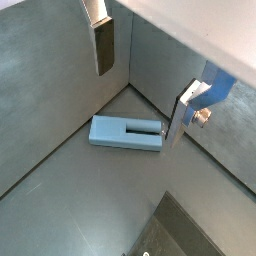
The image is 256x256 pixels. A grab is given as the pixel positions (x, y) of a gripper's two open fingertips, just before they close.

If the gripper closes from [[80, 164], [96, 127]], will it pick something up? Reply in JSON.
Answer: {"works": false, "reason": "finger_hits_object"}

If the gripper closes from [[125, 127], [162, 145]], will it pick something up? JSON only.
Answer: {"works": false, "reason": "finger_hits_object"}

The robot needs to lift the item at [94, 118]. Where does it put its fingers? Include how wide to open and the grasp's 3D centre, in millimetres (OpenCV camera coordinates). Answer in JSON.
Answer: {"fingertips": [[129, 158], [131, 115]], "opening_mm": 86, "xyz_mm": [12, 10, 342]}

